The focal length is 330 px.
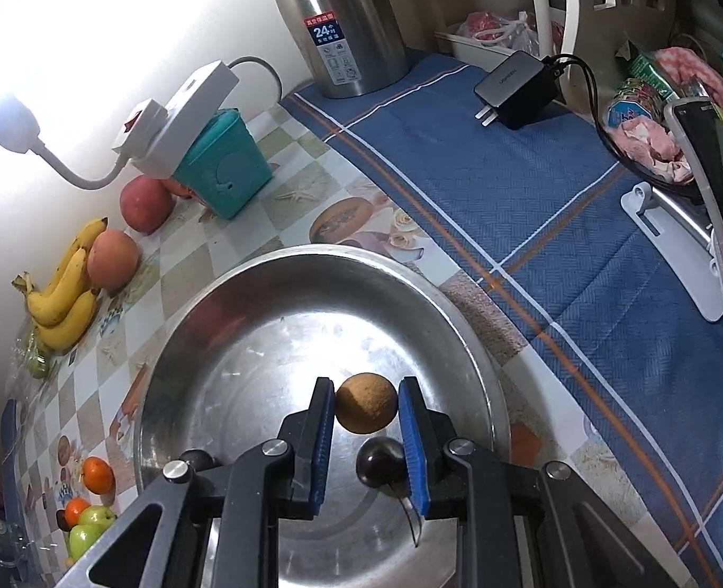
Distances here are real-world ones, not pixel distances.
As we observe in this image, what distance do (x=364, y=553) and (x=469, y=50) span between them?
1.848ft

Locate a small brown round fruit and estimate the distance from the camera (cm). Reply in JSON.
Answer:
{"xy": [365, 403], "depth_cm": 12.2}

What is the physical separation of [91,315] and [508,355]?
46.0 centimetres

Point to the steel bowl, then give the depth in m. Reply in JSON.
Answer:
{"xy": [279, 278], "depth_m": 0.206}

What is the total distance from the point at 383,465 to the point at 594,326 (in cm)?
13.6

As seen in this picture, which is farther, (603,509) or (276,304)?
(276,304)

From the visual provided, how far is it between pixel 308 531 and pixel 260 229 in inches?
9.27

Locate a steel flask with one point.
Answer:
[338,12]

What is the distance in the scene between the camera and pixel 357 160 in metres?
0.27

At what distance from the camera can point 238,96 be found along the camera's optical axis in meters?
0.37

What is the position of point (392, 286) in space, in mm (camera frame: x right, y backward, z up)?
(16, -170, 4)

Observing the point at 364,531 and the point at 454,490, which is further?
the point at 364,531

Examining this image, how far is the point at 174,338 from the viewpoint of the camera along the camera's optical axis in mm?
203

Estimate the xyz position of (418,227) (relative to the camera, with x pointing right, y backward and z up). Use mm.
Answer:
(39, -216, 45)

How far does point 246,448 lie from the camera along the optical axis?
18.1 centimetres

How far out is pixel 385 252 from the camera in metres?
0.22

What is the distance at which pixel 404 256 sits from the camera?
0.685 feet

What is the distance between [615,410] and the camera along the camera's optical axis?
123 mm

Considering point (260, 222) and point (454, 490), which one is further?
point (260, 222)

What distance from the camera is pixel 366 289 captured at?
18.5 centimetres

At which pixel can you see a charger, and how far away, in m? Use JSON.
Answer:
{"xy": [520, 81], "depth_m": 0.201}
